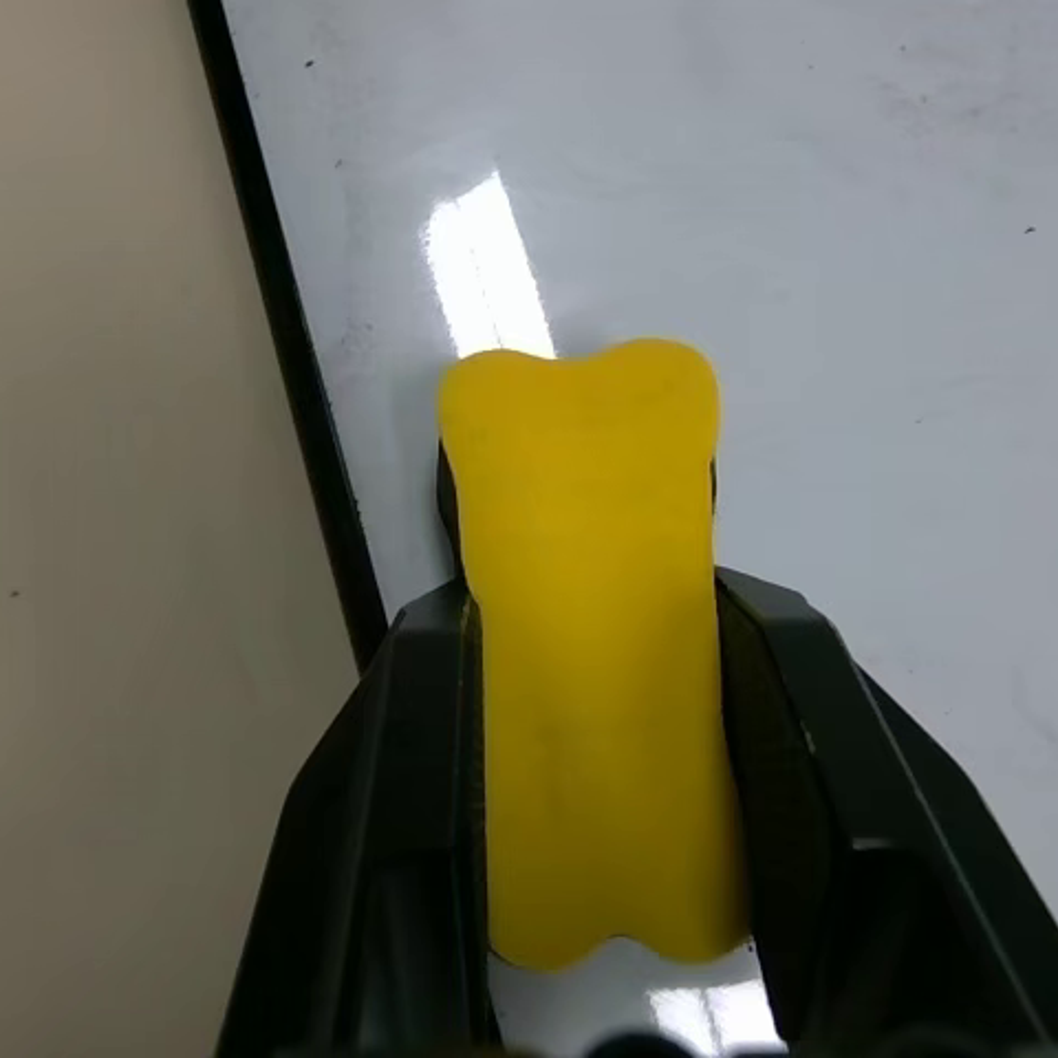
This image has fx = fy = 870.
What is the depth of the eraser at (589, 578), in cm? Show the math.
Physical size ≈ 5.9 cm
Edges: (576, 357), (611, 938)
Apparent size = √((611 - 576)² + (938 - 357)²) = 582 px
Depth = focal length × physical size / apparent size = 870 × 5.9 / 582 = 8.8 cm
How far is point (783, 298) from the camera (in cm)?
11.9
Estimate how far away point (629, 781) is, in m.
0.08
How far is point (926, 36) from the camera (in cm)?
12.5
